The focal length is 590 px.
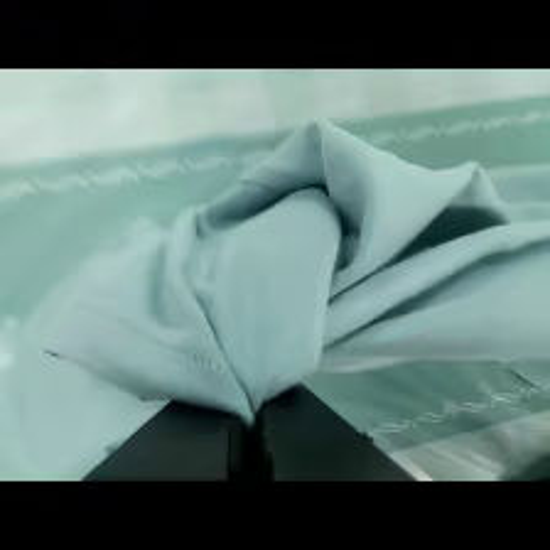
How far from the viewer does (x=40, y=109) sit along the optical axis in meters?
0.412

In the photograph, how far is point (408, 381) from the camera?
1.508 feet

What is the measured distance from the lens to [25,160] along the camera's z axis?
0.404m

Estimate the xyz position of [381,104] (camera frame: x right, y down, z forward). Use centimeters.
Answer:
(10.0, -14.4, 47.1)

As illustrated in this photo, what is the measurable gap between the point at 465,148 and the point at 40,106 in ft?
1.082

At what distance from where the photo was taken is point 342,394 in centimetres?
44.8

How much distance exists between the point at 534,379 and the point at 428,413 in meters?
0.096

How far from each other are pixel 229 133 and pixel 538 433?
34.6 cm

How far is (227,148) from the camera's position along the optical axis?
1.437ft

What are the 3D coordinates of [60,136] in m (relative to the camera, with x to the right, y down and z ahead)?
(-0.137, -0.104, 0.412)

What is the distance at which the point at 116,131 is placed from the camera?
0.422 m

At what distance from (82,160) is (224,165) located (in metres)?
0.101

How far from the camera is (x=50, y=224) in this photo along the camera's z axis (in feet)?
1.315

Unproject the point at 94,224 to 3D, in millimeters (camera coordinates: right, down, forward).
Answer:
(-112, -41, 408)

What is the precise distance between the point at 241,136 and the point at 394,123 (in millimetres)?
126

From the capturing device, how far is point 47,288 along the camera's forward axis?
0.394 m

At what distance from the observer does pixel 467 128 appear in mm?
486

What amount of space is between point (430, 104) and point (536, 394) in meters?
0.251
